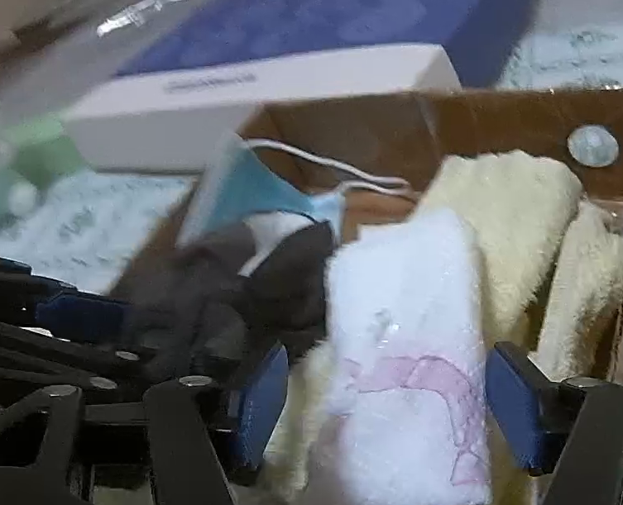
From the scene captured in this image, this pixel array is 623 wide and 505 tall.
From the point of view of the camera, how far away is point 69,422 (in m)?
0.082

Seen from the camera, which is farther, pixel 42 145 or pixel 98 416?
pixel 42 145

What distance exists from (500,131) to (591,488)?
0.246m

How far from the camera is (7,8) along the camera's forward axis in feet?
5.477

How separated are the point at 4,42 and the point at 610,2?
1740mm

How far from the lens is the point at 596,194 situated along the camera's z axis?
0.279m

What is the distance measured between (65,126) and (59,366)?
1.427 feet

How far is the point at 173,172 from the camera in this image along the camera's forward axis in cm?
48.5

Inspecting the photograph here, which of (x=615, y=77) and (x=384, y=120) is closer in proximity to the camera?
(x=384, y=120)

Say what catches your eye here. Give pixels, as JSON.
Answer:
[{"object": "white towel", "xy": [414, 330]}]

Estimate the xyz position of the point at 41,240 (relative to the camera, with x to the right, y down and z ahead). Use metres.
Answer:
(-0.232, -0.007, 0.496)

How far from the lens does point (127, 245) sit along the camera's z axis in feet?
1.422

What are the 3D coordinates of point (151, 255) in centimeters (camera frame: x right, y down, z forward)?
(-7.5, 0.2, 28.5)

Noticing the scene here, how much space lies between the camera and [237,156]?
0.329m

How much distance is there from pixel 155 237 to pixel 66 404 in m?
0.209

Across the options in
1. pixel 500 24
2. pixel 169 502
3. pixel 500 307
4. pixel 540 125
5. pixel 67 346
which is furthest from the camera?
pixel 500 24

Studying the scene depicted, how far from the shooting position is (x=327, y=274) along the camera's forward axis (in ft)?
0.726

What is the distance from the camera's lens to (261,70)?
0.415 metres
